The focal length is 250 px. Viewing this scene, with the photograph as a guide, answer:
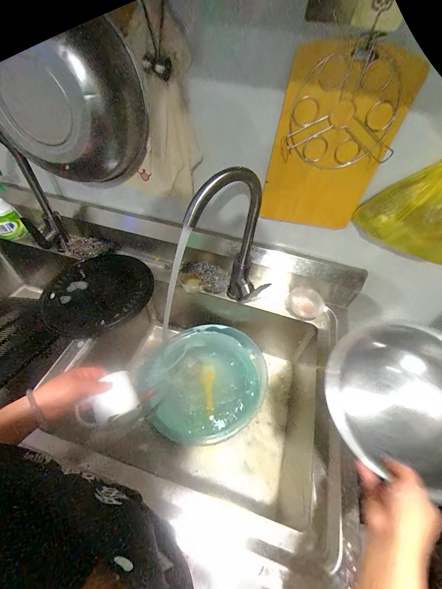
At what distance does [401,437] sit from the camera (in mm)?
364

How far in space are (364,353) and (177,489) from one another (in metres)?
0.38

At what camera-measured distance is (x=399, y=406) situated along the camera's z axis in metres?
0.37

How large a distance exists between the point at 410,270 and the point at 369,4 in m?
0.48

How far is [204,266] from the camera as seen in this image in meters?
0.62

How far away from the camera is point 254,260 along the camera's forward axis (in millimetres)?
635

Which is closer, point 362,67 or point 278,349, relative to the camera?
point 362,67

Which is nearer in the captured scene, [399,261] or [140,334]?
[399,261]

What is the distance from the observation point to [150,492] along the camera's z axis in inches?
15.26

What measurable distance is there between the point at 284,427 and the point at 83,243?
0.73m

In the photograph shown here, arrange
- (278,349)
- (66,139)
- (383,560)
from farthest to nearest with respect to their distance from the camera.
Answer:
(278,349) > (66,139) > (383,560)

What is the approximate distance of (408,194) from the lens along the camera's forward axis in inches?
16.46

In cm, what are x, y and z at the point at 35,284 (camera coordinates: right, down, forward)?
(-63.7, -3.4, 85.6)

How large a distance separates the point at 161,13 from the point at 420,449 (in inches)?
30.32

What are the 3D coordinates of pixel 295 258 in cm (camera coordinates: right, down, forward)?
(18.8, -9.1, 62.1)

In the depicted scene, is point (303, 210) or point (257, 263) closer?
point (303, 210)

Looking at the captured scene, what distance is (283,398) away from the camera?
2.291ft

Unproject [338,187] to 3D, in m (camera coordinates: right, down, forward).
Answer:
(0.224, -0.203, 0.465)

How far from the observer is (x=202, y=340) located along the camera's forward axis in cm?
69.7

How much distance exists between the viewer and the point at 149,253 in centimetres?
70.7

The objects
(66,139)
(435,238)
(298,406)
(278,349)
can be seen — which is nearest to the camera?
(435,238)

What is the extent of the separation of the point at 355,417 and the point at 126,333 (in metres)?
0.64

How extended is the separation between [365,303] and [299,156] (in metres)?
0.41
